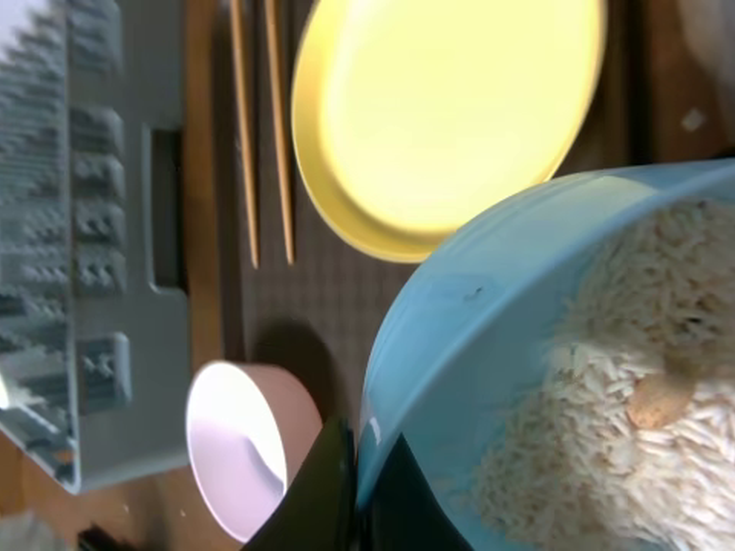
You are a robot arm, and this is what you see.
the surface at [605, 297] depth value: 13 centimeters
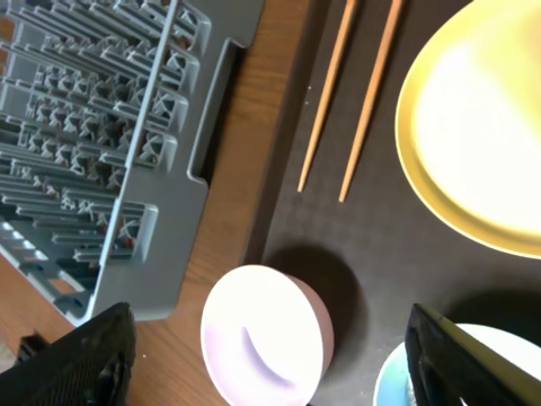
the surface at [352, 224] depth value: 31 centimeters
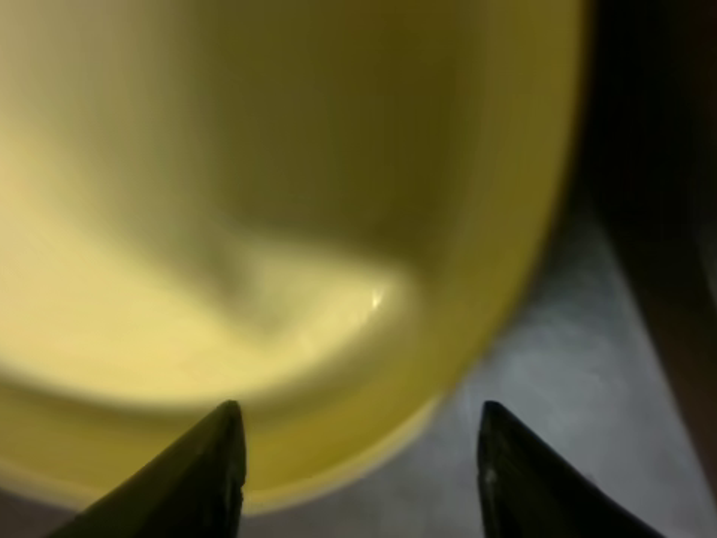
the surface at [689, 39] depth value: 7 centimeters
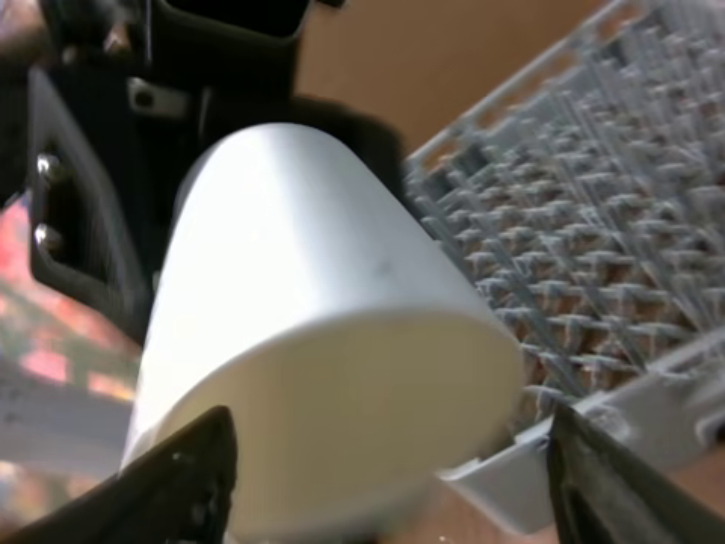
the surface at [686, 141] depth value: 48 centimeters
